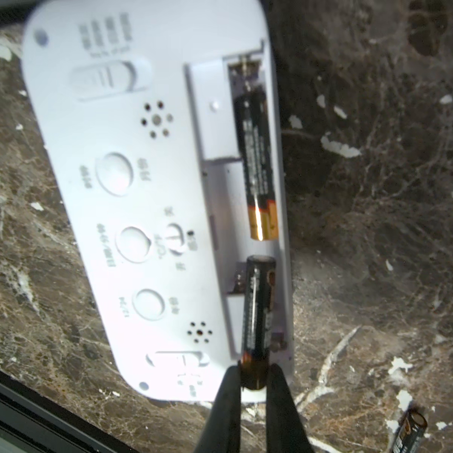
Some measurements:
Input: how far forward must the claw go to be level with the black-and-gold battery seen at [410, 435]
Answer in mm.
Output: 20 mm
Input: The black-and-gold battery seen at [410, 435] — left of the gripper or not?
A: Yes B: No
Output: B: No
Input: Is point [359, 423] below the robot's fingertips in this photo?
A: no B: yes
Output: B: yes
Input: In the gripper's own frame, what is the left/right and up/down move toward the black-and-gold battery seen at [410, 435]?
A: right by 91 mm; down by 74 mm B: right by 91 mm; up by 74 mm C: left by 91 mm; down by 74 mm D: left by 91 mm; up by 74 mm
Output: A: right by 91 mm; down by 74 mm
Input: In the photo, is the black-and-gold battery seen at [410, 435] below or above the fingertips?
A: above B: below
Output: B: below
